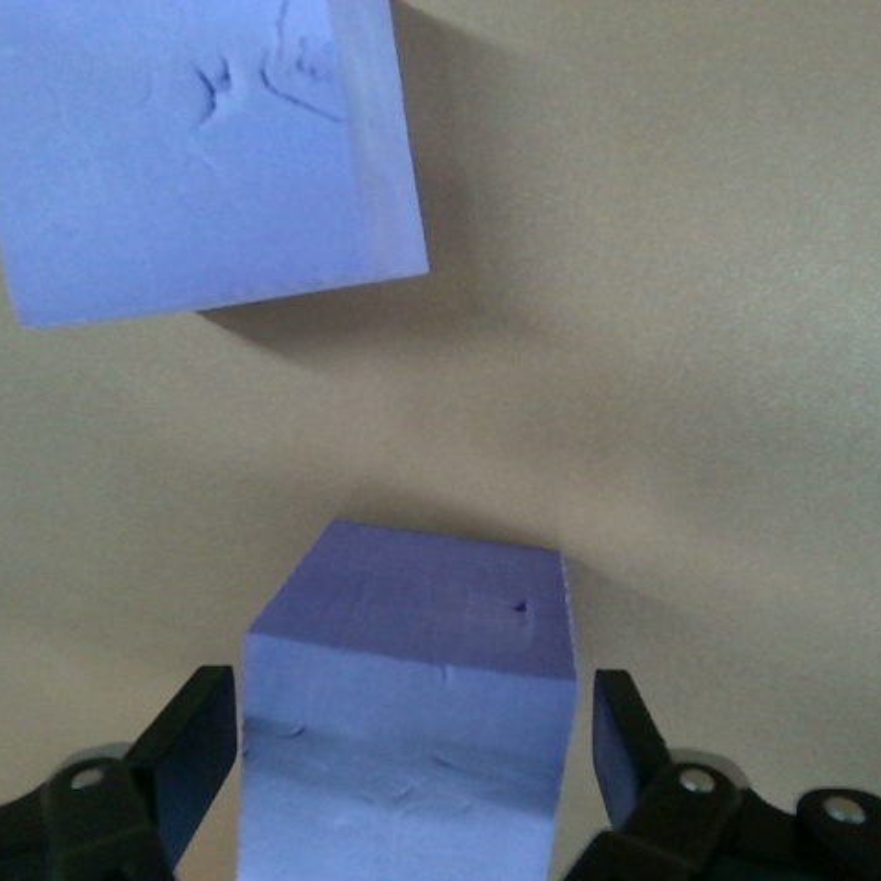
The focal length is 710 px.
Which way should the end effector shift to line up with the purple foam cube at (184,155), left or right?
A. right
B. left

B

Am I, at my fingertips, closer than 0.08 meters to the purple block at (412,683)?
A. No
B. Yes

B

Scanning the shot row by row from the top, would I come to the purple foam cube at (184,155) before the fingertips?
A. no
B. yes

B

